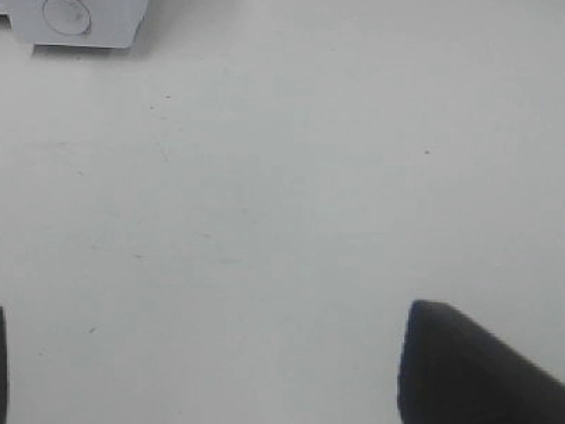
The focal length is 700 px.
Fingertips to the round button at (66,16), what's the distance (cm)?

Around 43.8 centimeters

